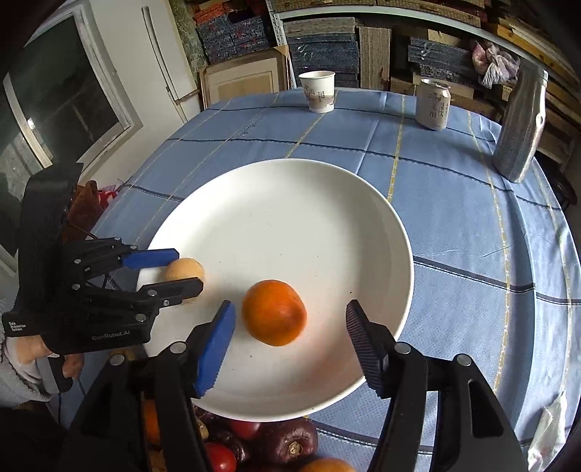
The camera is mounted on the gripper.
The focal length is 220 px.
Ignore everything else; how wide is the orange?
(A) 61 mm
(B) 43 mm
(C) 30 mm
(D) 87 mm
=> (B) 43 mm
Which is closer: the blue checked tablecloth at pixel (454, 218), the orange?
(A) the blue checked tablecloth
(B) the orange
=> (B) the orange
Tell me the distance between the blue checked tablecloth and the orange at pixel (274, 312).
(A) 382 mm
(B) 222 mm
(C) 656 mm
=> (B) 222 mm
